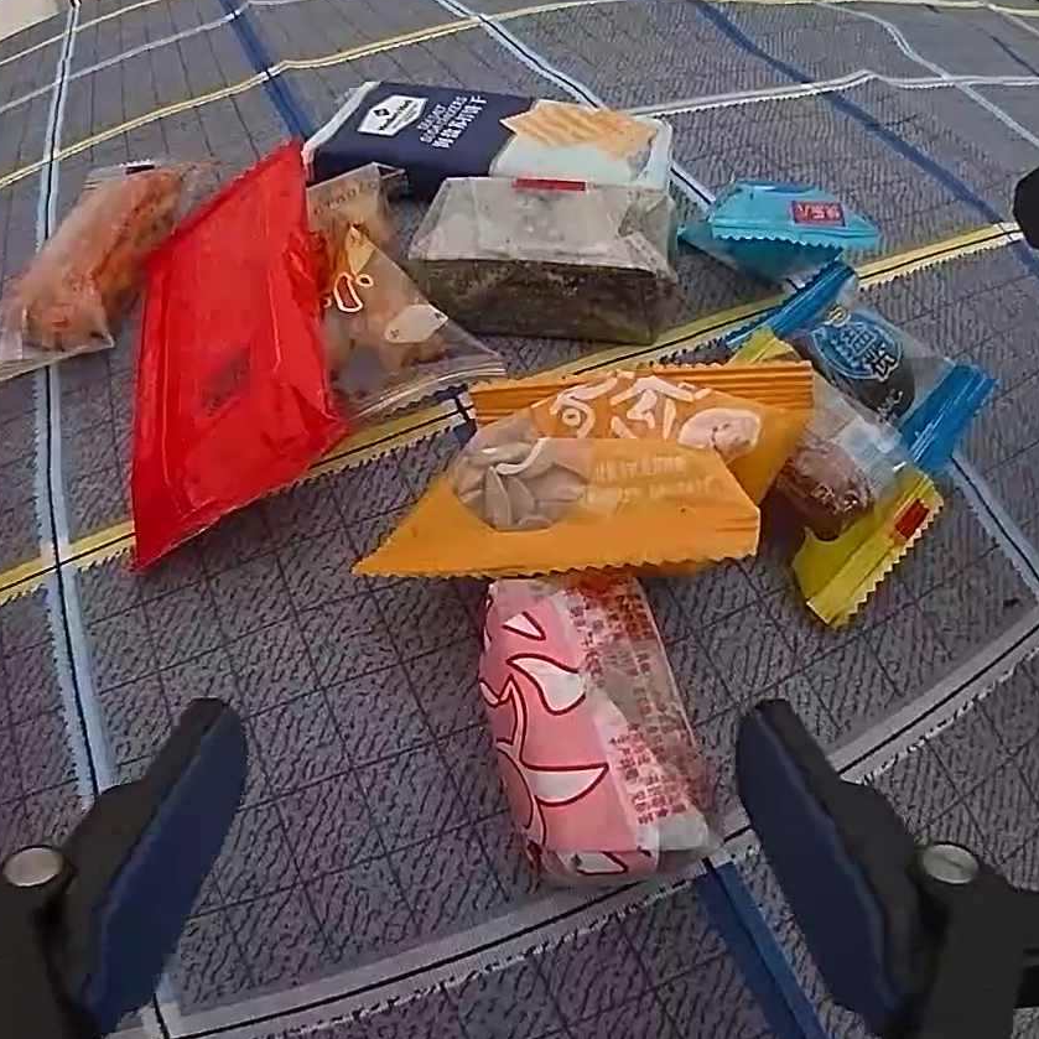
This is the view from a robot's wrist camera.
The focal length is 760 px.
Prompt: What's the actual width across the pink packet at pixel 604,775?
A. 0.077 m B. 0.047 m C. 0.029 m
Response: C

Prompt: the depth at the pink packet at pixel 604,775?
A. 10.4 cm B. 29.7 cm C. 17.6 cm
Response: A

